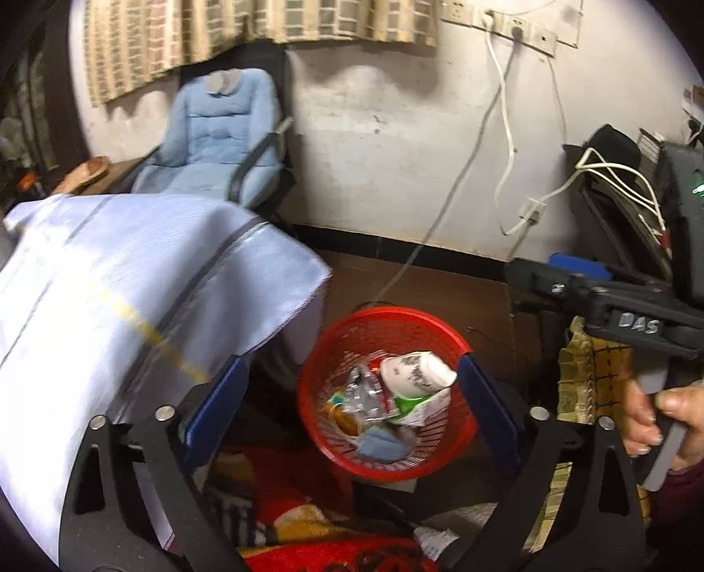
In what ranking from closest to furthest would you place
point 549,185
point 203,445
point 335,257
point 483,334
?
point 203,445 < point 549,185 < point 483,334 < point 335,257

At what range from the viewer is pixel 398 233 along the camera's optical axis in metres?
1.067

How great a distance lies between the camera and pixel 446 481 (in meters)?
0.607

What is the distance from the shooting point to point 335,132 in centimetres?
79.4

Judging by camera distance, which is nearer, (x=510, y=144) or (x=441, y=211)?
(x=510, y=144)

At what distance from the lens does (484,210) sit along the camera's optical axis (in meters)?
0.883

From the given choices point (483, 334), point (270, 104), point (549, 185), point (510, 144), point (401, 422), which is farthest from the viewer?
point (483, 334)

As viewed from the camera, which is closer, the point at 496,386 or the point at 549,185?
the point at 496,386

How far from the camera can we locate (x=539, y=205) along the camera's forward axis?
78.9 centimetres

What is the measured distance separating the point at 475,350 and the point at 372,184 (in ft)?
2.374

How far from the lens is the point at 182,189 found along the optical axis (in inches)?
27.97

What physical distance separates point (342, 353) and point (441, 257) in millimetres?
866

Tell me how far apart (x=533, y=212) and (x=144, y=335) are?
109.0 centimetres

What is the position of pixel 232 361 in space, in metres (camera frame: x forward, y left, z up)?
(0.095, 0.047, -0.031)

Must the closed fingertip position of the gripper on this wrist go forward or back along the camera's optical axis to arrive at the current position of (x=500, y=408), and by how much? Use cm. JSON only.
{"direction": "back", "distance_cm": 5.9}

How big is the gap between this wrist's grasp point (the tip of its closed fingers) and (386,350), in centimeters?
27.0

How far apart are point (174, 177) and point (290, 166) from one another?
430mm

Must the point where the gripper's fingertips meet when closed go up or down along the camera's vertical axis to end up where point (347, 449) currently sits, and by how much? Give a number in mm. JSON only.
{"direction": "down", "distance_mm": 163}

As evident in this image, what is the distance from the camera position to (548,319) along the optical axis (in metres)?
0.900

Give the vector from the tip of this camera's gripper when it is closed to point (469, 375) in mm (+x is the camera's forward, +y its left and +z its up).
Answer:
(-32, -48, -3)

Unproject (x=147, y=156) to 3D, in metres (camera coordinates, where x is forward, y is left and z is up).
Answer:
(0.660, 0.707, 0.433)

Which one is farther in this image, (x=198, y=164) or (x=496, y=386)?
(x=198, y=164)

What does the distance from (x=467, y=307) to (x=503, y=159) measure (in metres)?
0.599

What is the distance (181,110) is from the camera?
2.113 ft

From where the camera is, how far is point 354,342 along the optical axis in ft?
1.171

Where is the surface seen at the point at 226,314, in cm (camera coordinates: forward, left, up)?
(14.6, 7.4, -1.9)

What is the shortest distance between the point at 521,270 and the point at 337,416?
0.284 m
